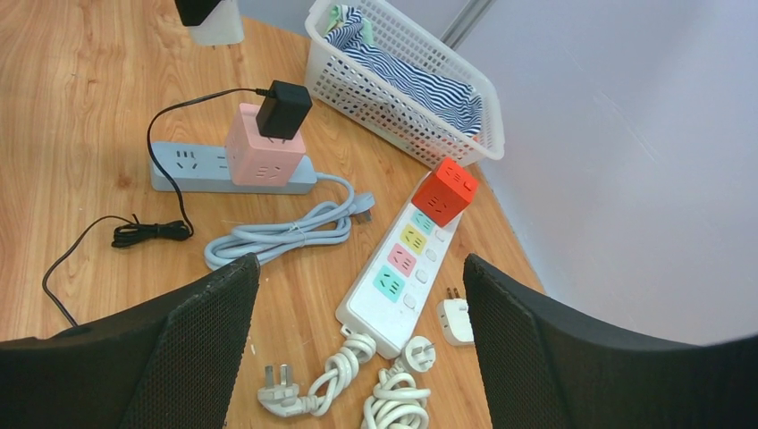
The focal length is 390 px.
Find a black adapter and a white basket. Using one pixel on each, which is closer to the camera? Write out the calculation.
Black adapter: at (288, 103), depth ~ 34.0 cm
White basket: at (341, 82), depth ~ 54.1 cm
Depths: 34.0 < 54.1
Closer to the camera: black adapter
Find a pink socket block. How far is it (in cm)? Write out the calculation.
Location: (264, 158)
Opposite edges: (227, 135), (295, 169)
Size in the image = sqrt((295 - 227)**2 + (169 - 135)**2) = 76 px
Real size ~ 7.5 cm
Distance = focal length * real size / size in the image = 390 * 7.5 / 76 = 38.5 cm
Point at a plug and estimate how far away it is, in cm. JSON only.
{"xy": [453, 307], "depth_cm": 48.2}
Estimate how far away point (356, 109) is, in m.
0.579
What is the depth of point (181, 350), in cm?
8.9
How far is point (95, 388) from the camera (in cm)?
6.3
